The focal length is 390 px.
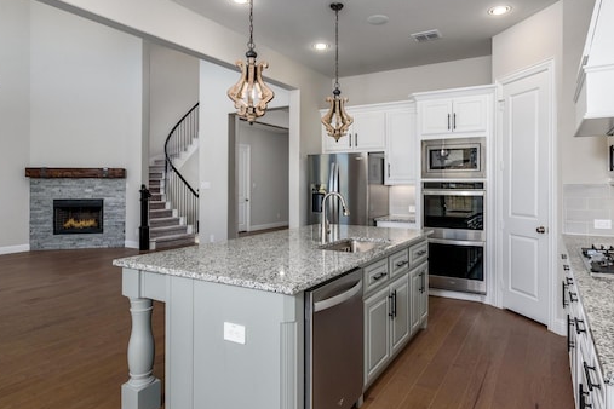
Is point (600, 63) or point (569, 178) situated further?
point (569, 178)

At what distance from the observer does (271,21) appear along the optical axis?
3.97m

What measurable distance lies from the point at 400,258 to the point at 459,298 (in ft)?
6.58

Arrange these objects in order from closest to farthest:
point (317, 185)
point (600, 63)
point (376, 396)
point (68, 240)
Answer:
1. point (600, 63)
2. point (376, 396)
3. point (317, 185)
4. point (68, 240)

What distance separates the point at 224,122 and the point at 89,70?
12.2 feet

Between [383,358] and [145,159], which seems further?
[145,159]

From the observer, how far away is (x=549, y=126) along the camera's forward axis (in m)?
3.47

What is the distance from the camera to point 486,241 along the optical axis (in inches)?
165

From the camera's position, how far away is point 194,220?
9080 millimetres

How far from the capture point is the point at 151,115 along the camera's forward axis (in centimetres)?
988

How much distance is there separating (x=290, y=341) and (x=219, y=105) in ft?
18.0

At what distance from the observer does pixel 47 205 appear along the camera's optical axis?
788cm

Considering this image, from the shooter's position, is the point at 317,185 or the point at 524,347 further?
the point at 317,185

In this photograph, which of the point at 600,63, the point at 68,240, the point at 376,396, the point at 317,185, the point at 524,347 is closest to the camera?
the point at 600,63

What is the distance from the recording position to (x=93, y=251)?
7.84 metres

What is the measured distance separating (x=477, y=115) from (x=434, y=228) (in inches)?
53.9

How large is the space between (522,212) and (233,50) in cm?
351

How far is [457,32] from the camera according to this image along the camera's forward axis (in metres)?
4.10

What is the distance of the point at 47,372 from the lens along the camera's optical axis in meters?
2.96

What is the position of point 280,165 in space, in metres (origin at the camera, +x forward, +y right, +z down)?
(11.01, -0.73, -1.13)

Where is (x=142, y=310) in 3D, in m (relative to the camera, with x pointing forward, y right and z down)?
(2.28, -0.92, 0.59)

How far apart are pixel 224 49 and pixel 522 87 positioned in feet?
10.3

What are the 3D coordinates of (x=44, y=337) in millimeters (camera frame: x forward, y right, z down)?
(3588, -2279, 1148)
